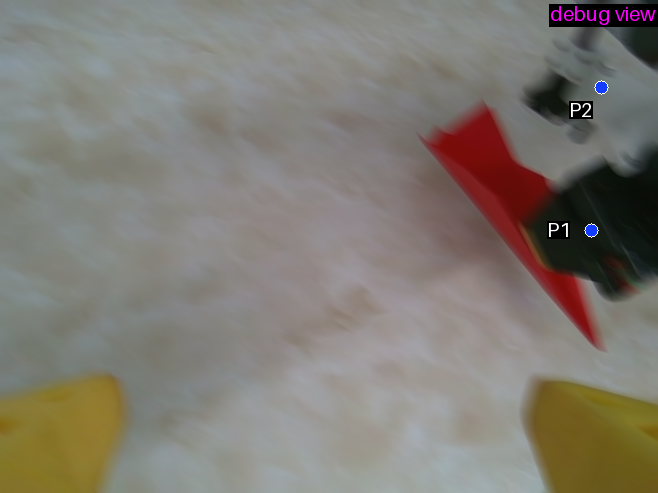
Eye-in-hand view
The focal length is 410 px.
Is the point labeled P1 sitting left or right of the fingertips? right
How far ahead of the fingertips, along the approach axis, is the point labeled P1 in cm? 13.4
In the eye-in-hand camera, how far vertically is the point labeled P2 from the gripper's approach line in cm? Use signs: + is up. 5.5
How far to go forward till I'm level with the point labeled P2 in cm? 17.2
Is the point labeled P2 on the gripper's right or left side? right
